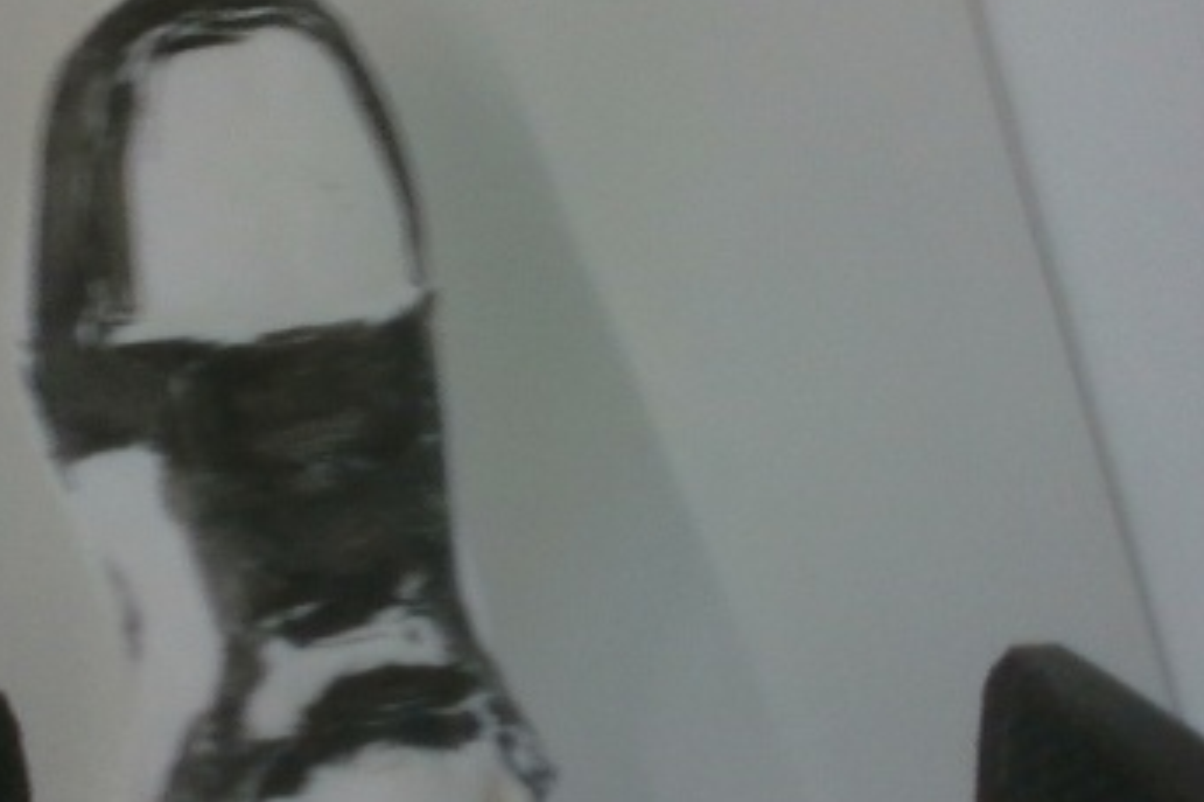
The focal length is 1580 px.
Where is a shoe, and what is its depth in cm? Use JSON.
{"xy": [278, 527], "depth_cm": 19.0}
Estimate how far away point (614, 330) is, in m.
0.262
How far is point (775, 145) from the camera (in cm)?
27.0
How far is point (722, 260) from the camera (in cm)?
26.9
